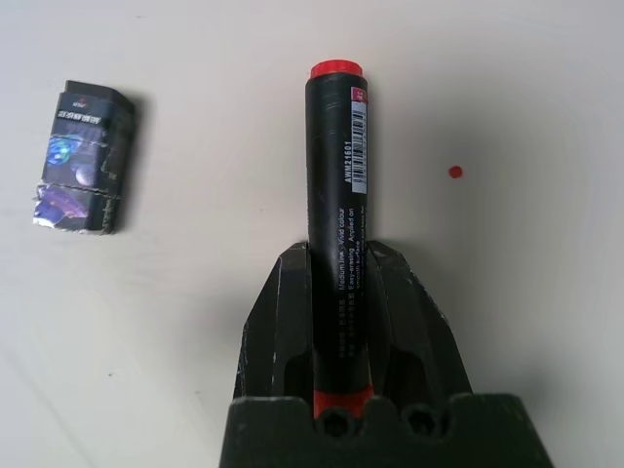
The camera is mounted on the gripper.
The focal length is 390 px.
Can you tell how far the red marker is from the camera (centimeters)? -> 10.8
From the image, estimate how long the block really is. (Unit: centimeters) -> 4.2
Checking: how far is the block from my camera right now (centimeters)? -> 10.7
